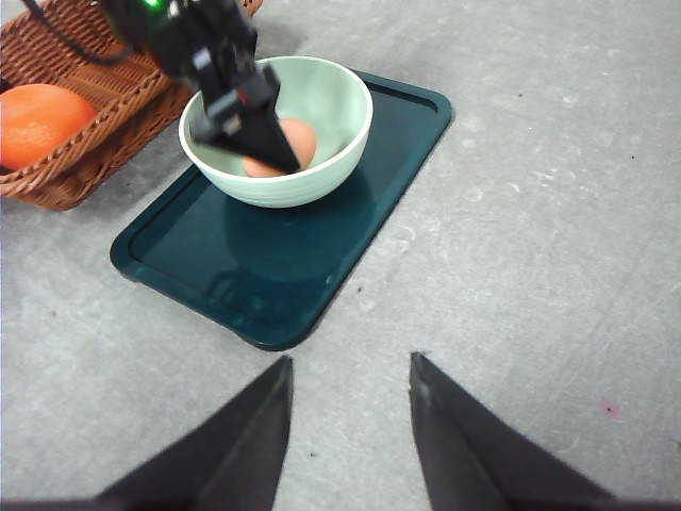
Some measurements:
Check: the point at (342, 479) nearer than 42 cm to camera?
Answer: Yes
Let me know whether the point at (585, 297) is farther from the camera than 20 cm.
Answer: Yes
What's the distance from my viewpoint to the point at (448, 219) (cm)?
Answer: 35.0 cm
